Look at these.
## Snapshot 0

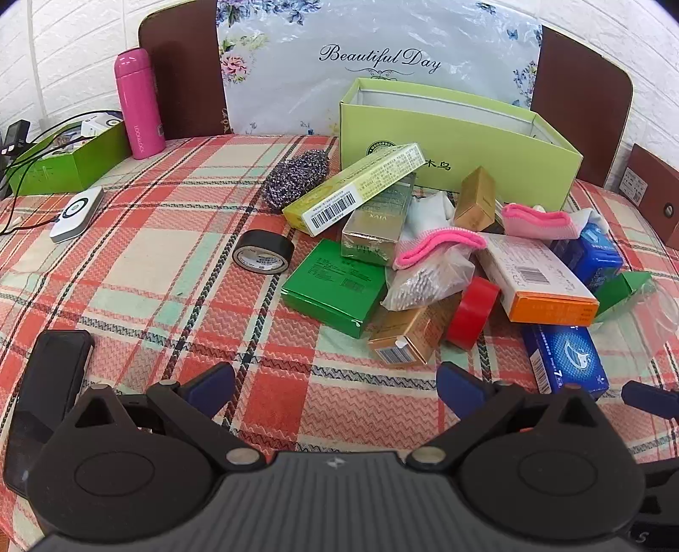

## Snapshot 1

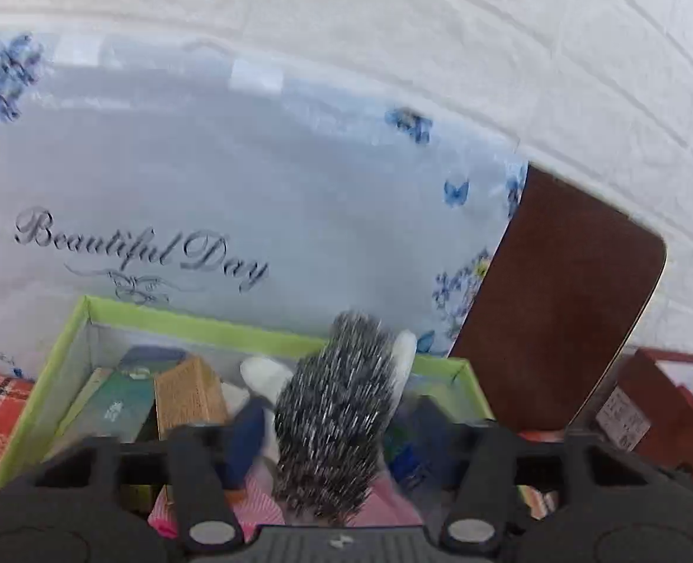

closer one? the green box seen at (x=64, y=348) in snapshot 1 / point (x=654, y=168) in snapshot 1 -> green box seen at (x=64, y=348) in snapshot 1
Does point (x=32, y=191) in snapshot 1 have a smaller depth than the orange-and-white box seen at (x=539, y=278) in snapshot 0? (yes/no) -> No
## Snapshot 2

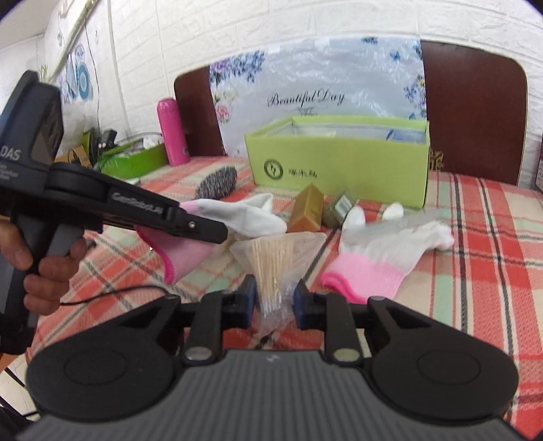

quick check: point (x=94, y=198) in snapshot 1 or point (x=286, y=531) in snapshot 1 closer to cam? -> point (x=286, y=531) in snapshot 1
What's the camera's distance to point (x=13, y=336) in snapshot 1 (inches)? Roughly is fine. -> 10
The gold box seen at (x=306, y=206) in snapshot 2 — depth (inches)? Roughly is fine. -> 11
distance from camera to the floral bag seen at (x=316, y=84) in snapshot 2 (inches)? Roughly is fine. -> 17
